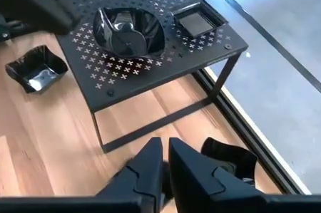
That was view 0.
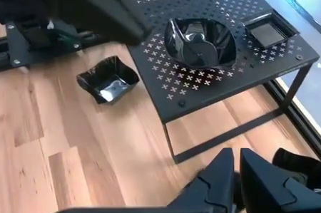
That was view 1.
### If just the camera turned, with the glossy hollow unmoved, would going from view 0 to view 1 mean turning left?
yes

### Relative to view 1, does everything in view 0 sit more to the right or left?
left

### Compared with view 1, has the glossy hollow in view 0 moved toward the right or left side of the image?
left

